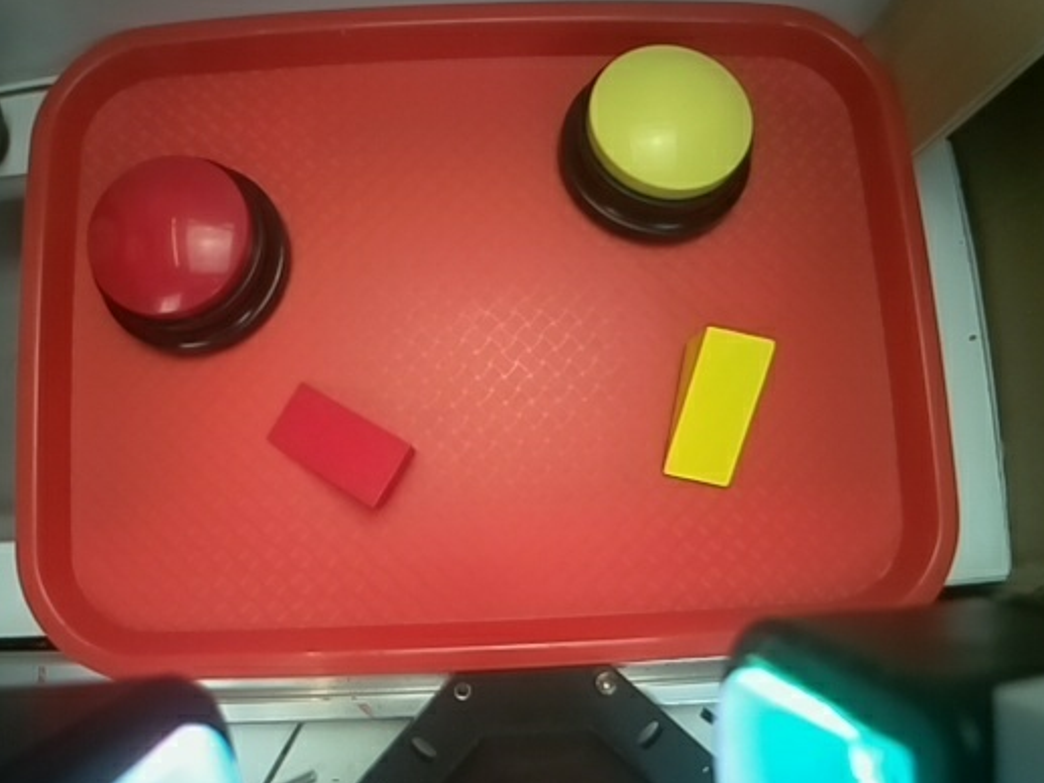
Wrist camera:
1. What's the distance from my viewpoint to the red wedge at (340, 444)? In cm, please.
about 31.2 centimetres
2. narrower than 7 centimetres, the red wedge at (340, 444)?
yes
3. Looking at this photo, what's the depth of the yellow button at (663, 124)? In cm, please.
about 30.5 centimetres
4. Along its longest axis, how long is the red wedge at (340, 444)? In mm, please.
about 65 millimetres
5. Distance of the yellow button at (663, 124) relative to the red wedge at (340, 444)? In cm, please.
about 21.4 centimetres
